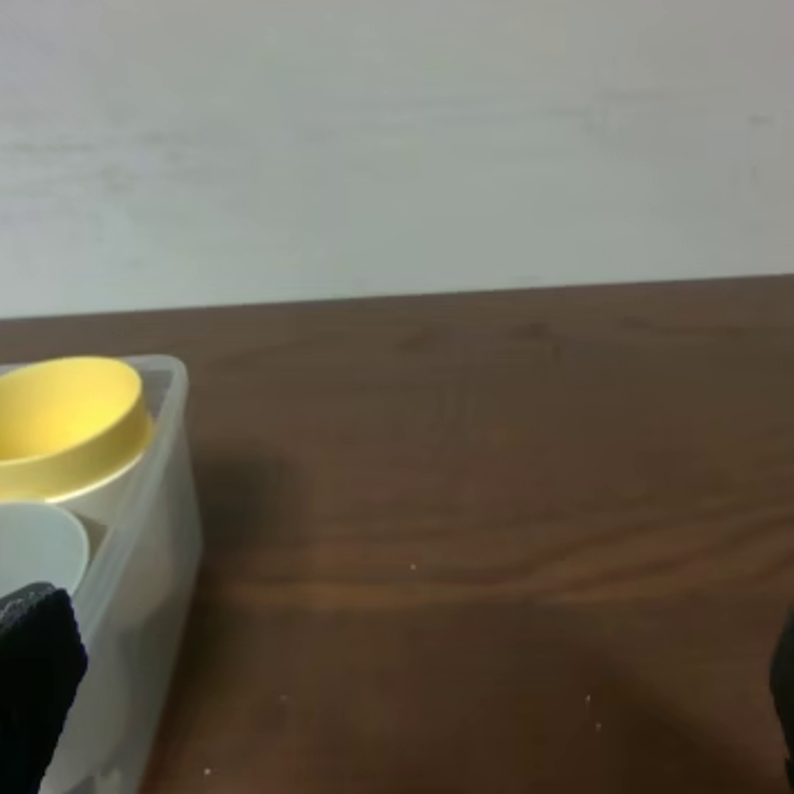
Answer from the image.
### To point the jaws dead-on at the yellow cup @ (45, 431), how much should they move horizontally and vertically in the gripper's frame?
You'd move 157 mm left and 73 mm down.

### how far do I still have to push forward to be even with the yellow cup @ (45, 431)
Looks like 198 mm.

